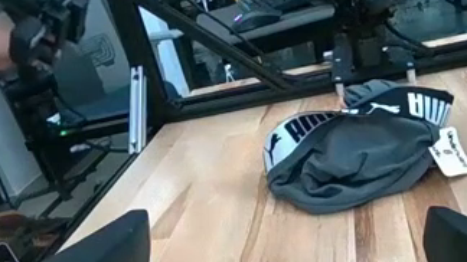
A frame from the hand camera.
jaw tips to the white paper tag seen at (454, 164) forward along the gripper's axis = 317 mm
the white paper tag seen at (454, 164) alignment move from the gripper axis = right by 186 mm / down by 117 mm
